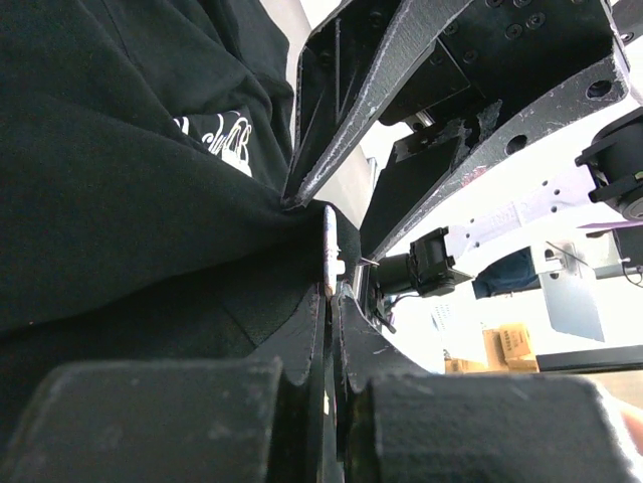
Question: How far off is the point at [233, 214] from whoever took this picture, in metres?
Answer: 0.173 metres

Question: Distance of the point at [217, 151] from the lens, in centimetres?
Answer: 29.3 centimetres

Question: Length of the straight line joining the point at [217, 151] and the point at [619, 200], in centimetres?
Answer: 38.7 centimetres

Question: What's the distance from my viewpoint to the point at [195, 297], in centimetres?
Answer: 19.0 centimetres

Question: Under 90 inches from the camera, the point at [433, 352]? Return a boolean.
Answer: True

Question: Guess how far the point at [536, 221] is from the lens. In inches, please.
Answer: 17.7 inches

